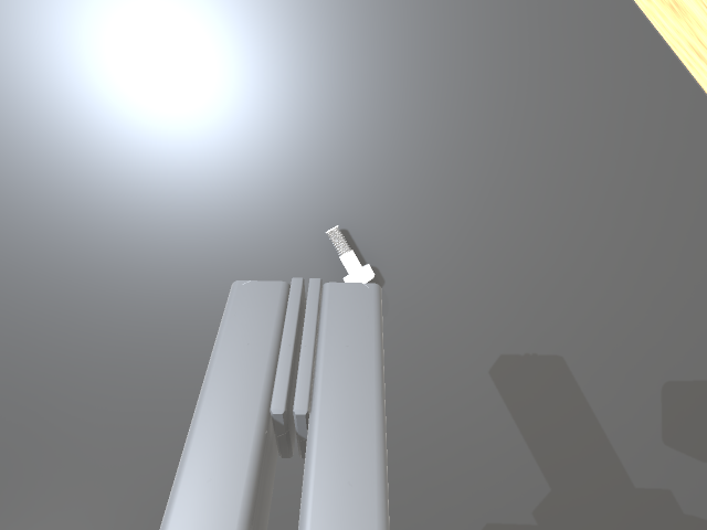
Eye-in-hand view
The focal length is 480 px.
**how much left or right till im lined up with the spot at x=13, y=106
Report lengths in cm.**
Roughly 17.5cm to the left.

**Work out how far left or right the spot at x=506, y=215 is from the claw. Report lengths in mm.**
My estimate is 85mm to the right.

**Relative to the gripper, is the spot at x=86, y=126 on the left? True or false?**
true

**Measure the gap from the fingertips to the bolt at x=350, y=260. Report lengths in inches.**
My estimate: 5.6in.

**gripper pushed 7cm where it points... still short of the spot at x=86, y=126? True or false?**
true

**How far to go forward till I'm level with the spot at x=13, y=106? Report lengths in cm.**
I'd say 17.3cm.

